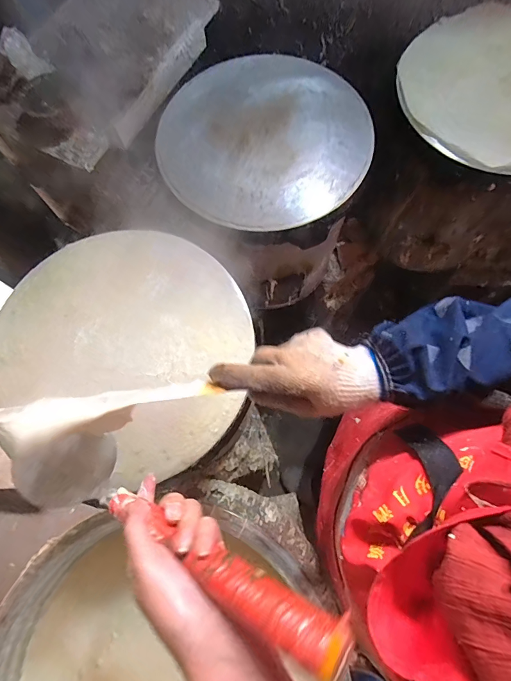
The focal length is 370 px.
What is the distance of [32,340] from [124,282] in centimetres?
15.5

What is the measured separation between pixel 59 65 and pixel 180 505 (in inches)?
34.64

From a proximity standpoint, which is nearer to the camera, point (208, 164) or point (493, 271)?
point (208, 164)

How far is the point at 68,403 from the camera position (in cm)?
31.5

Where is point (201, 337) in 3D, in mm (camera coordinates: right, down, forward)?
(-77, -4, 523)

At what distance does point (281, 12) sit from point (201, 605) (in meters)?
1.227

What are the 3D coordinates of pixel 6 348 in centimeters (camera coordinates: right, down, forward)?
(-36.5, 1.2, 53.6)

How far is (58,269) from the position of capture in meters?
0.570

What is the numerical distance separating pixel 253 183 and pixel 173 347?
0.327m

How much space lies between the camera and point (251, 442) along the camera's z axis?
0.910 meters

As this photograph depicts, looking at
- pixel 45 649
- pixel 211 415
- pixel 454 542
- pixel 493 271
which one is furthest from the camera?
pixel 493 271

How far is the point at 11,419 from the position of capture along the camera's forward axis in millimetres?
286

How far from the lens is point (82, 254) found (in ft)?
1.891

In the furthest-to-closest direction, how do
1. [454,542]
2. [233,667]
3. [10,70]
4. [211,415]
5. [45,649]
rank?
[10,70]
[45,649]
[211,415]
[233,667]
[454,542]

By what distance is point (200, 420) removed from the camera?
1.613 ft

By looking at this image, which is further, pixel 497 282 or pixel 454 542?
pixel 497 282

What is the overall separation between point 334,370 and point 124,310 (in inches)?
13.04

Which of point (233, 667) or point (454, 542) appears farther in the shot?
point (233, 667)

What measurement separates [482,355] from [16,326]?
607 millimetres

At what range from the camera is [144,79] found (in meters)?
0.722

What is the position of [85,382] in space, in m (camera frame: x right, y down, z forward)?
(-0.234, 0.058, 0.504)

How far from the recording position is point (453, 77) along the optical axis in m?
0.760

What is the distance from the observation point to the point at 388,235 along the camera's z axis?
3.205 ft
